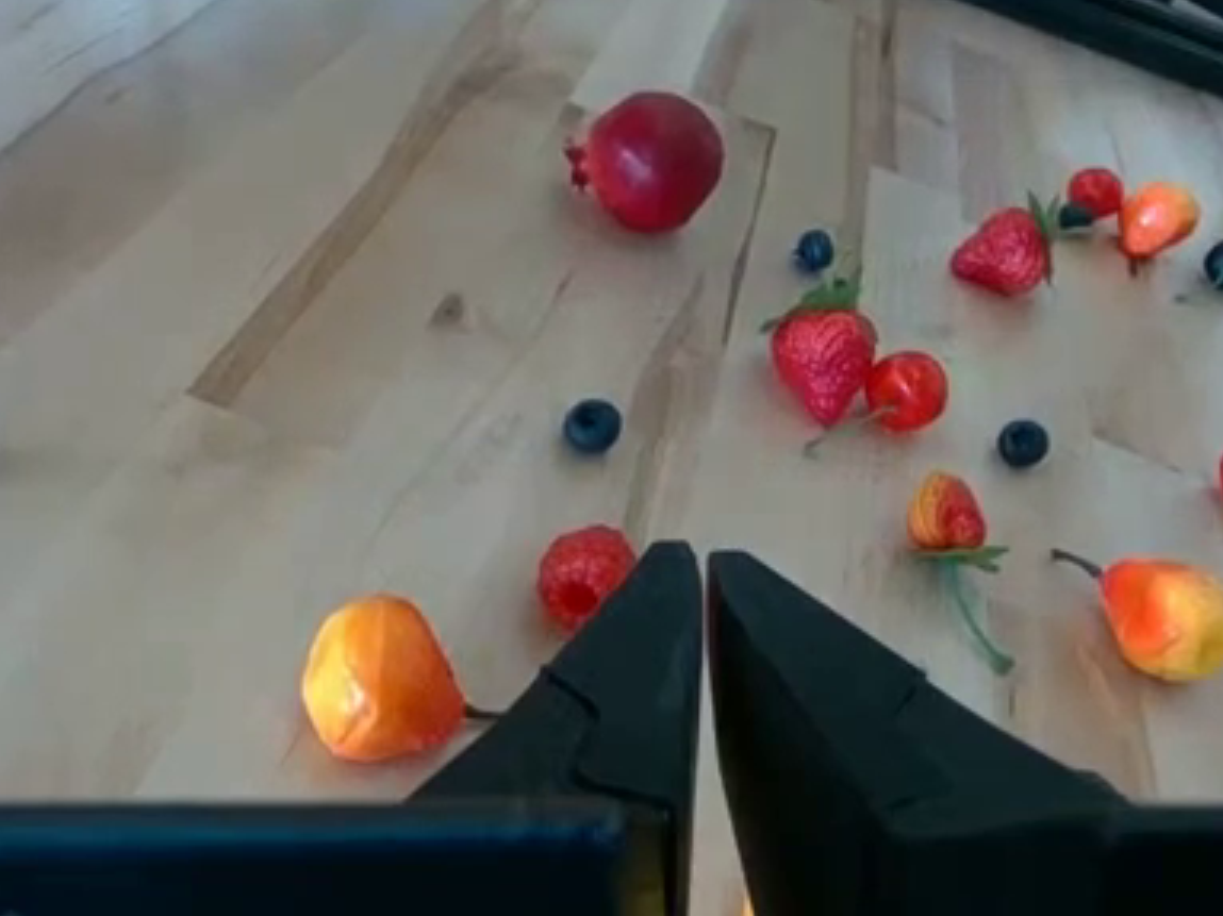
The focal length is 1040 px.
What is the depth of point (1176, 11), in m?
0.710
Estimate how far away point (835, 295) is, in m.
0.376
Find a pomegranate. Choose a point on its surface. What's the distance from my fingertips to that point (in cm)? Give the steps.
Where the fingertips would meet: pixel (705, 589), depth: about 11.0 cm
Pomegranate: pixel (646, 161), depth: about 36.1 cm
Forward = object depth - fingertip depth = 36.1 - 11.0 = 25.1 cm
Right of the fingertips: about 0.3 cm
Down from the fingertips: about -10.5 cm
Total distance = sqrt(forward^2 + right^2 + down^2) = sqrt(25.1^2 + 0.3^2 + (-10.5)^2) = 27.2 cm
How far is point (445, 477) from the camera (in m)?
0.281
